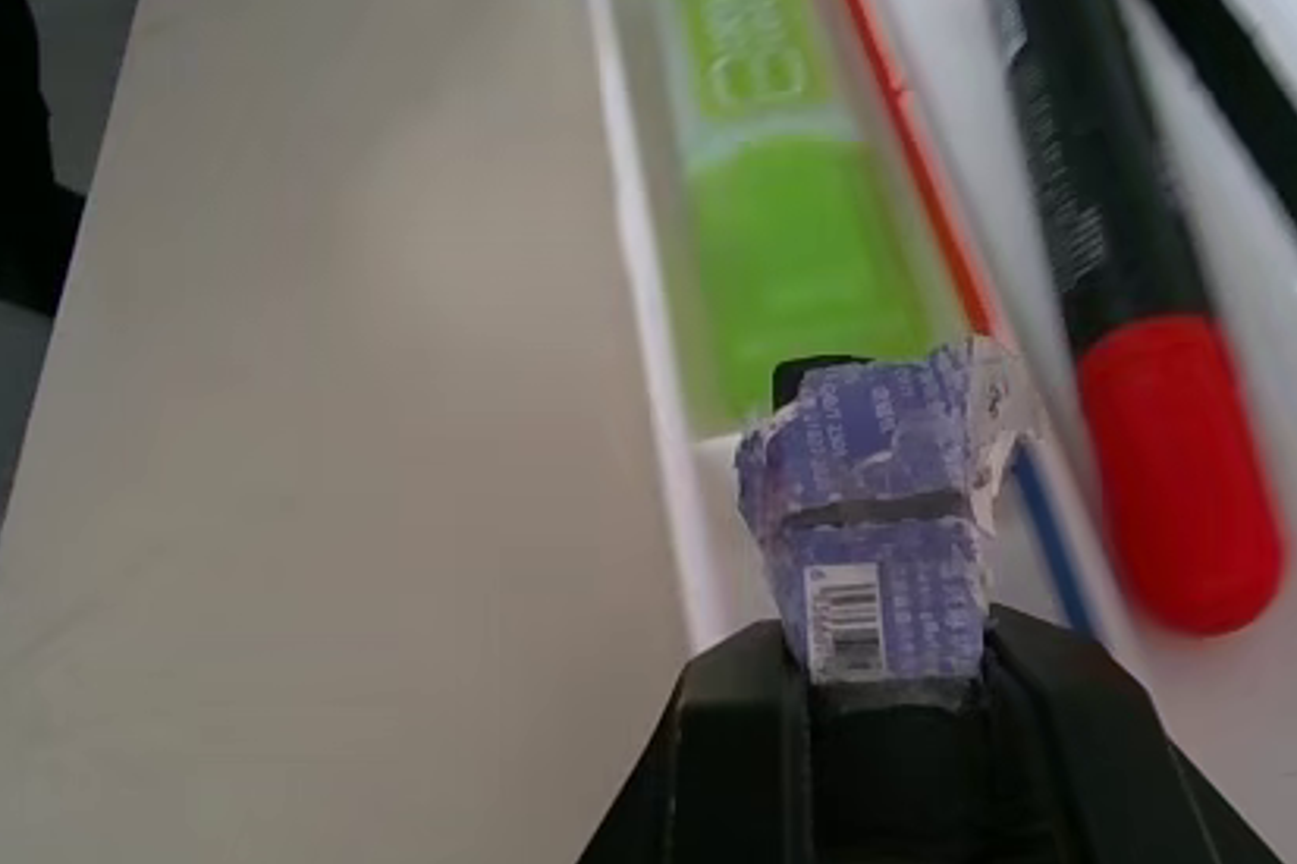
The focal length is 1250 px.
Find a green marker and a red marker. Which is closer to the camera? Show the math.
Green marker: at (805, 274), depth ≈ 15.5 cm
Red marker: at (1188, 497), depth ≈ 13.3 cm
Depths: 13.3 < 15.5
Closer to the camera: red marker
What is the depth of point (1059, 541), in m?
0.141
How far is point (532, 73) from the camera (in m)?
0.209
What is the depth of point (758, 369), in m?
0.149
